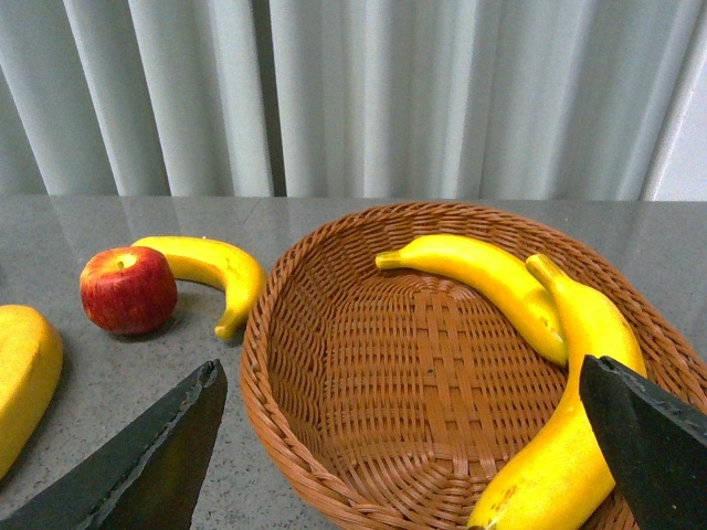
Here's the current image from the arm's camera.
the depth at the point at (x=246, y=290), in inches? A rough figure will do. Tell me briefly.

The point at (x=246, y=290) lies at roughly 14 inches from the camera.

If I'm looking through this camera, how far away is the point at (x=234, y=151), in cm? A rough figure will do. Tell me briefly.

The z-distance from the camera to the point at (x=234, y=151) is 64 centimeters.

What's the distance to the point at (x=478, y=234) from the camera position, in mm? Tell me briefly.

The point at (x=478, y=234) sits 413 millimeters from the camera.

